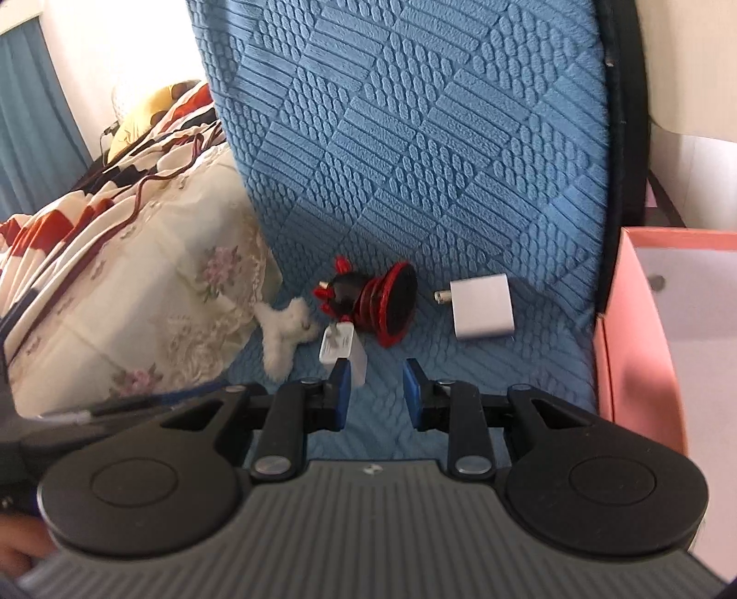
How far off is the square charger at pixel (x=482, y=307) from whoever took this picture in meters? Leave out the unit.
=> 0.286
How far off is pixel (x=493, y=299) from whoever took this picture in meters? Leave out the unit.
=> 0.285
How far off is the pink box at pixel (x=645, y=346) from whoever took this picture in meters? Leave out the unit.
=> 0.144
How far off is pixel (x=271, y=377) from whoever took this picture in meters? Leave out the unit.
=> 0.307
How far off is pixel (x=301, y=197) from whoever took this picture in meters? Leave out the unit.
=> 0.340
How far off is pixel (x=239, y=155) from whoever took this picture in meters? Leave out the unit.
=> 0.326
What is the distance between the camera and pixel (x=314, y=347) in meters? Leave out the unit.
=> 0.346
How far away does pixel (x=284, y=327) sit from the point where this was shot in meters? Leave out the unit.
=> 0.333
